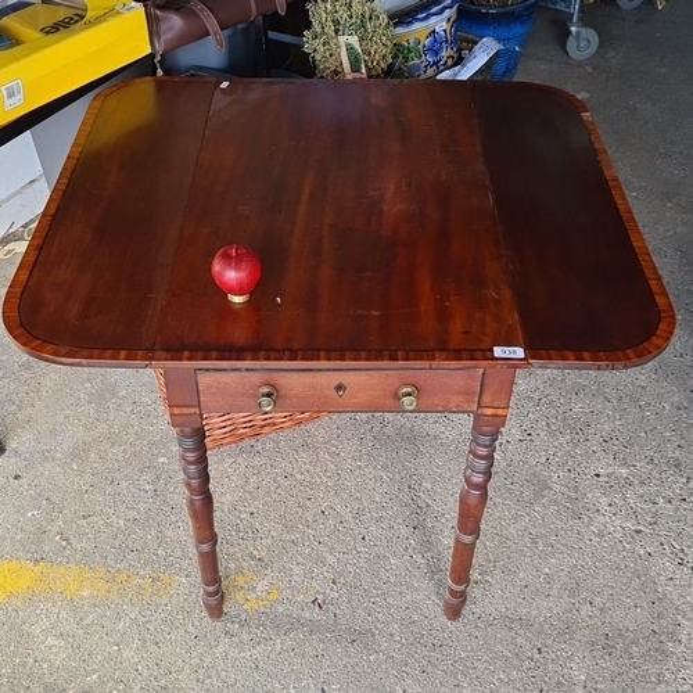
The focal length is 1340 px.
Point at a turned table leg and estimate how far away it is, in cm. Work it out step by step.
Location: (470, 512)
Endpoints: (451, 620), (487, 417)
Size in pixels = √((487 − 451)² + (620 − 417)²) = 206 px
Actual size ≈ 34.3 cm
Depth = focal length × actual size / size in pixels = 1340 × 34.3 / 206 = 223.1 cm
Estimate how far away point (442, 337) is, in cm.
202.4
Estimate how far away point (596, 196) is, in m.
2.32
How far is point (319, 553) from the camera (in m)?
2.62
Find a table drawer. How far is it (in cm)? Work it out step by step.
Location: (341, 391)
Endpoints: (200, 391), (477, 391)
Size in pixels = 477 − 200 = 277 px
Actual size ≈ 43.0 cm
Depth = focal length × actual size / size in pixels = 1340 × 43.0 / 277 = 208.0 cm
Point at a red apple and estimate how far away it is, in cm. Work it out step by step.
Location: (236, 272)
Endpoints: (233, 244), (240, 302)
Size in pixels = √((240 − 233)² + (302 − 244)²) = 58 px
Actual size ≈ 8.8 cm
Depth = focal length × actual size / size in pixels = 1340 × 8.8 / 58 = 203.3 cm
